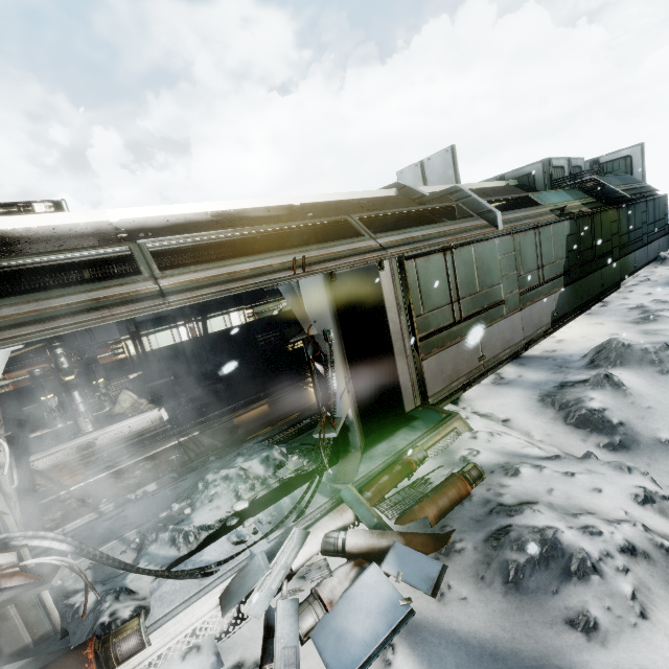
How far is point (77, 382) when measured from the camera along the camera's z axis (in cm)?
859

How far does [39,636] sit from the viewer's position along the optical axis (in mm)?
3086

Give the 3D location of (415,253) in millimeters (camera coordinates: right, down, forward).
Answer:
(1374, -1374, 5672)

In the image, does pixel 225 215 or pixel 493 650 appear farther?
pixel 225 215

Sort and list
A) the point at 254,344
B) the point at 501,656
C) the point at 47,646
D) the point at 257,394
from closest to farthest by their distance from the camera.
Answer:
the point at 501,656, the point at 47,646, the point at 257,394, the point at 254,344

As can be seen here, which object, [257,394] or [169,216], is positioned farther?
[257,394]

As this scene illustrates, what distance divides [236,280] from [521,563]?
165 inches

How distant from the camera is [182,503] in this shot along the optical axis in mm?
4758

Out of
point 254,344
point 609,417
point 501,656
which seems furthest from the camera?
point 254,344

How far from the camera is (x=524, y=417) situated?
5.66m

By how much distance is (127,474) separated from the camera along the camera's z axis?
694 cm

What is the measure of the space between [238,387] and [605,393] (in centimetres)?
902

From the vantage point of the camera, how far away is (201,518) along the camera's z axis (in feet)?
13.8

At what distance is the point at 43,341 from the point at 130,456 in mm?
4068

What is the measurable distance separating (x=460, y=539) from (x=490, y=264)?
17.9 ft

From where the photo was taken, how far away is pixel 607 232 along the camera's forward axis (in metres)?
11.0

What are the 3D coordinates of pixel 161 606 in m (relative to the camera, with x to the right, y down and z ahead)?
(-1.66, 2.61, 3.21)

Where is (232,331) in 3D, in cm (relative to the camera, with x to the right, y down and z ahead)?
(-378, -10, 1241)

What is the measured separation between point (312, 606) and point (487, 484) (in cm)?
238

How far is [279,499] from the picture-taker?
4379mm

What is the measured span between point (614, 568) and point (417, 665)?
5.69 ft

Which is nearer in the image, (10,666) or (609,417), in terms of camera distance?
(10,666)

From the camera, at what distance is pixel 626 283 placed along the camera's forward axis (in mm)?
12445
